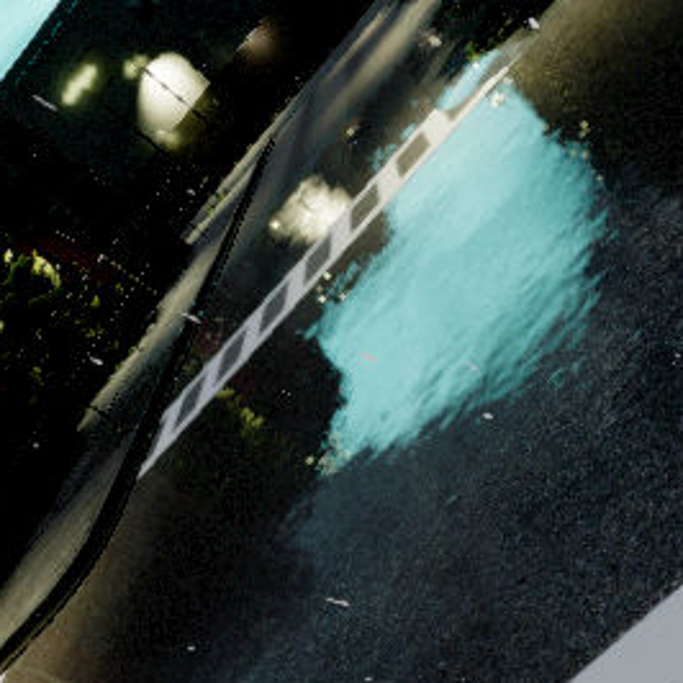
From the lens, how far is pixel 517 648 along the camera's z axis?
14.7ft

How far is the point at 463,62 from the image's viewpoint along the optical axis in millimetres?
17711

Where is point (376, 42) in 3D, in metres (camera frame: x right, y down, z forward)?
(2.07, -14.17, 41.22)

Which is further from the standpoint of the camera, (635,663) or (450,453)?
(450,453)

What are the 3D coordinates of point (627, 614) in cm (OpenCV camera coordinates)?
(146, 140, 391)

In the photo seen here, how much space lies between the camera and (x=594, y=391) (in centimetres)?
553

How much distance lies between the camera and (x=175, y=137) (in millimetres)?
72042

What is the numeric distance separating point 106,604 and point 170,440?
4.81m

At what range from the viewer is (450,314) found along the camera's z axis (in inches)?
351

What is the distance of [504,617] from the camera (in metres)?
4.76

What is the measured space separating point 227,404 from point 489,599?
10661mm

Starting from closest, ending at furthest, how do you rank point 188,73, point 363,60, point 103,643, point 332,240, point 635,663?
point 635,663 → point 103,643 → point 332,240 → point 363,60 → point 188,73

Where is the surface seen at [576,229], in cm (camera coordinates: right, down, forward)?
(224, -105, 758)

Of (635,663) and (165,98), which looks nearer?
(635,663)

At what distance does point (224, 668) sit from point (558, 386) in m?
4.22

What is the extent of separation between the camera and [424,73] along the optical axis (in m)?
21.5

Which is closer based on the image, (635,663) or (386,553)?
(635,663)

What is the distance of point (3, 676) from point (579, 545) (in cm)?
1406

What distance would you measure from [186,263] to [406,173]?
2807cm

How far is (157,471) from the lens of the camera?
1646 cm

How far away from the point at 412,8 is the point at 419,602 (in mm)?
34209

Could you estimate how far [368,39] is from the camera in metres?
46.5

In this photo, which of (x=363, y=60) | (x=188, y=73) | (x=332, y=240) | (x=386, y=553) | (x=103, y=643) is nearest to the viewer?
(x=386, y=553)
